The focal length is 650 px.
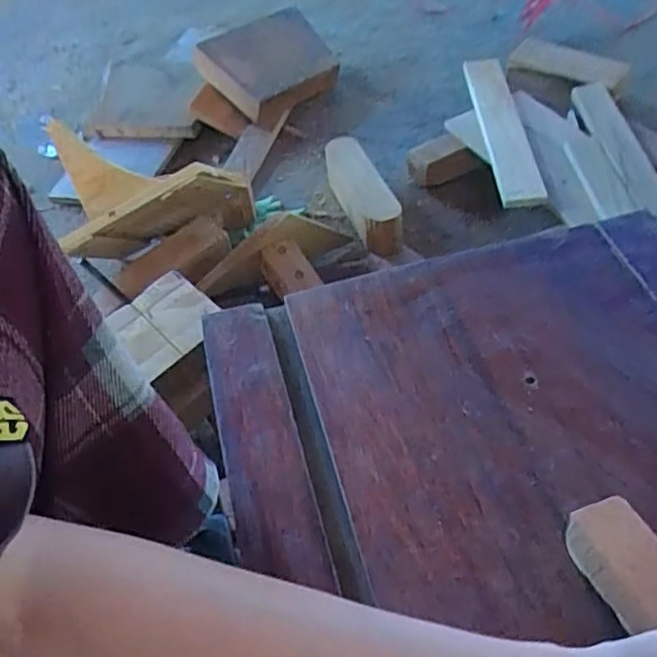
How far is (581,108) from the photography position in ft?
2.940

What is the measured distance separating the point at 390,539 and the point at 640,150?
66.9 centimetres

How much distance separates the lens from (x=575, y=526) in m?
0.362

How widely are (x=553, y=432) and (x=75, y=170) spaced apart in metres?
0.677

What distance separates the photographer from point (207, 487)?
38.8 cm

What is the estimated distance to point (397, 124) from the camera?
1.038 metres

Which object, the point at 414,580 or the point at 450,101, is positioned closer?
the point at 414,580

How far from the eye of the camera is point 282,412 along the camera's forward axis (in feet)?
1.559

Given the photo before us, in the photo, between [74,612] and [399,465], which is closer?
[74,612]

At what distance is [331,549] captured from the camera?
1.323ft

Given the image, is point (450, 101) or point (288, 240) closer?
point (288, 240)

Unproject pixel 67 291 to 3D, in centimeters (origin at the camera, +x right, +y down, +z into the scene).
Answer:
(-11.2, -1.6, 27.8)

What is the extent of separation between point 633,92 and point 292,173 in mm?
559

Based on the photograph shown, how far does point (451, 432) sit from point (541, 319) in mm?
132

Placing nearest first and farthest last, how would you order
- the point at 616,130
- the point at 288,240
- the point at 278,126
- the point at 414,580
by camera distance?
the point at 414,580
the point at 288,240
the point at 616,130
the point at 278,126

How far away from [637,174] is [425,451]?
0.551 metres

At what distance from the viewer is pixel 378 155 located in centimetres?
97.6

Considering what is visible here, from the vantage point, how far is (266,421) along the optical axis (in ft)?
1.545

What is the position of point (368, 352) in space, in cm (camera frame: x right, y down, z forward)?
(3.1, 1.9, 50.4)

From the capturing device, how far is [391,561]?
39.5 centimetres

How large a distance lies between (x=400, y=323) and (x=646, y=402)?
0.617 feet

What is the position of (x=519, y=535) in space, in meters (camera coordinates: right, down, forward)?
(0.120, 0.130, 0.404)

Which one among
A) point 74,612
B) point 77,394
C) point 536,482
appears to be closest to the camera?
point 74,612
